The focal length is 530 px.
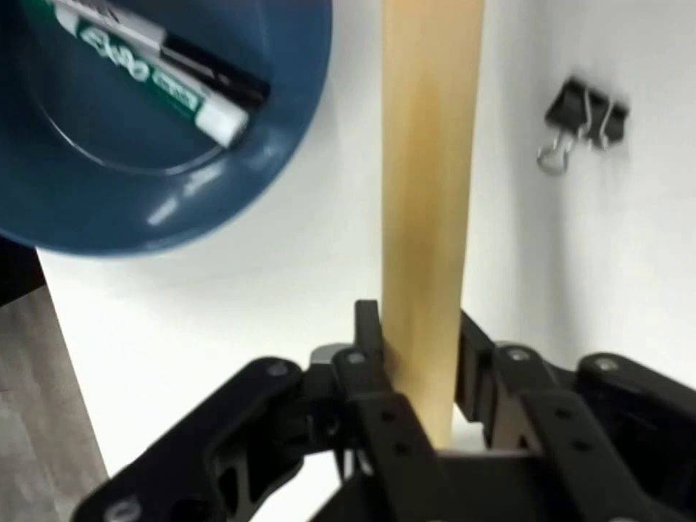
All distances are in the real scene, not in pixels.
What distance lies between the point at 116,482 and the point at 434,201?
85 millimetres

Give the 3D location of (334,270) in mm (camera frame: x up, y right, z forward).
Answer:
(-5, -7, 259)

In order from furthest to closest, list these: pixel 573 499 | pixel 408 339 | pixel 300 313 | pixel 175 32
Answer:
pixel 300 313 → pixel 175 32 → pixel 408 339 → pixel 573 499

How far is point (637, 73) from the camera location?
9.19 inches

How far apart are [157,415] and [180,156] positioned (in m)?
0.143

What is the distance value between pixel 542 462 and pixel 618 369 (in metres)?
0.041

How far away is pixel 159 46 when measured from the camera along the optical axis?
0.218 meters

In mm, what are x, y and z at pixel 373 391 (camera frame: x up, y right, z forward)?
(-26, 5, 109)

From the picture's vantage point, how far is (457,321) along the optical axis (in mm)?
139

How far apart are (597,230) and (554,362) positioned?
0.067 meters

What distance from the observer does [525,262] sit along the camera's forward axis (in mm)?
255

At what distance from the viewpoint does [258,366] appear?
0.118 m

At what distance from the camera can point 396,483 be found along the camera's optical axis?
0.078 m

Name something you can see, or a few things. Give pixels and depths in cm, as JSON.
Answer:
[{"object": "blurred binder clip", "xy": [575, 108], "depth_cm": 23.1}, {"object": "wooden spoon", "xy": [427, 210], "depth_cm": 12.4}, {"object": "blue bowl", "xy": [93, 184], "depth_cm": 22.7}, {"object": "countertop", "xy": [251, 305], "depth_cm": 26.8}]

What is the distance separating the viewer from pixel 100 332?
27.5 centimetres

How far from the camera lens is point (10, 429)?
1242 mm

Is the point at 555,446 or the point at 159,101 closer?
the point at 555,446

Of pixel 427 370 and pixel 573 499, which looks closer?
pixel 573 499
